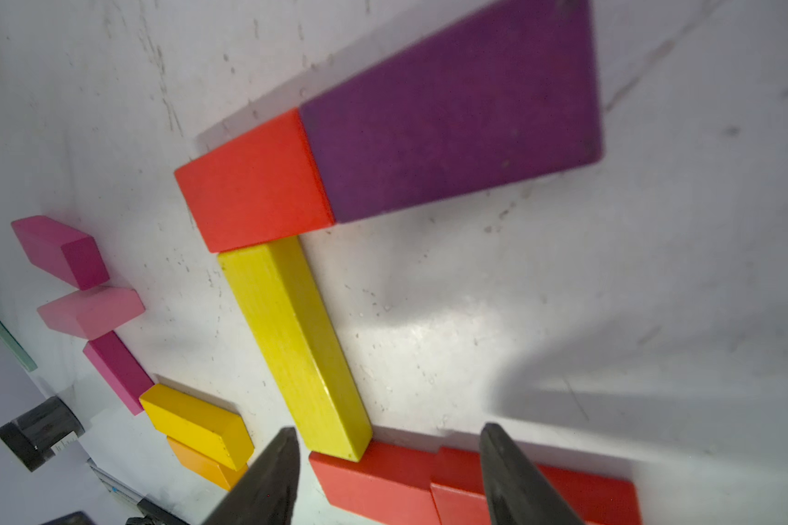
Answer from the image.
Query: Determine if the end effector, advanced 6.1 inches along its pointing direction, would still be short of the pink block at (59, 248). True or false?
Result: False
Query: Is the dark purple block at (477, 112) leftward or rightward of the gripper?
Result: right
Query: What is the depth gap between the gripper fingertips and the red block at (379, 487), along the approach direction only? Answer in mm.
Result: 12
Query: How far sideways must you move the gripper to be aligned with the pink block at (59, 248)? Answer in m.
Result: left by 0.184
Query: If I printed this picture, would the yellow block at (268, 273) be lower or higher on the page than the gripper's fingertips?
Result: Higher
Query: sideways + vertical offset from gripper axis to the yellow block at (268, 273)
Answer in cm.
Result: left by 4.0, then up by 4.0
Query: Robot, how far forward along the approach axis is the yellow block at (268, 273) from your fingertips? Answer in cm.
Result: 2.8
